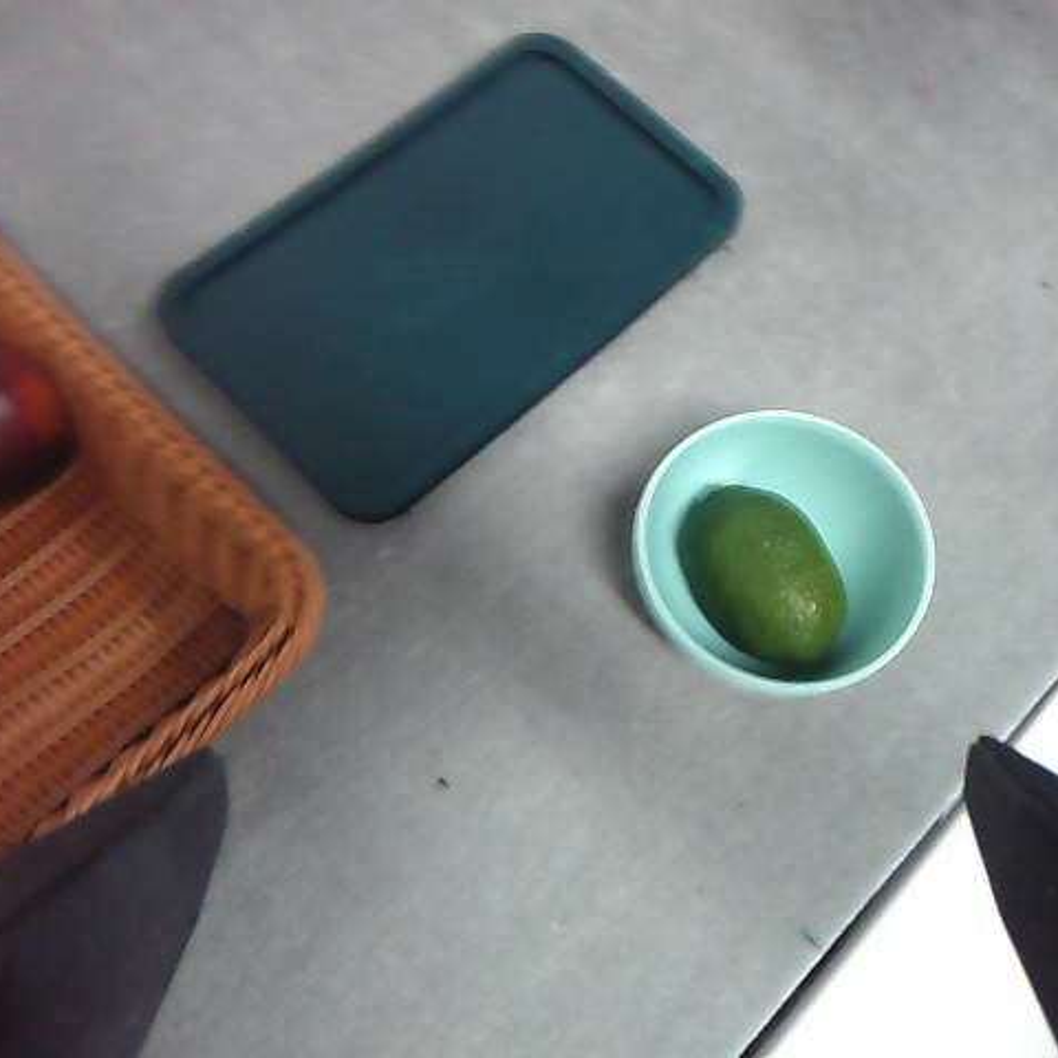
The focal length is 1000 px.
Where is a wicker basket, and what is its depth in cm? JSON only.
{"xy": [135, 605], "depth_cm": 42.2}
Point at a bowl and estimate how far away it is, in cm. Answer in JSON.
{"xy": [832, 472], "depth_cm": 43.8}
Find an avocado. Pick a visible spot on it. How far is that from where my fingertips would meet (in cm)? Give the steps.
Where the fingertips would meet: at (608, 770), depth: about 12.3 cm
Avocado: at (757, 567), depth: about 40.3 cm
Ahead = object depth - fingertip depth = 40.3 - 12.3 = 28.0 cm
Right of the fingertips: about 6.2 cm
Down from the fingertips: about -1.4 cm
Distance = sqrt(ahead^2 + right^2 + down^2) = sqrt(28.0^2 + 6.2^2 + (-1.4)^2) = 28.7 cm
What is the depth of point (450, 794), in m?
0.411
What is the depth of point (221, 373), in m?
0.472
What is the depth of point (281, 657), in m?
0.362
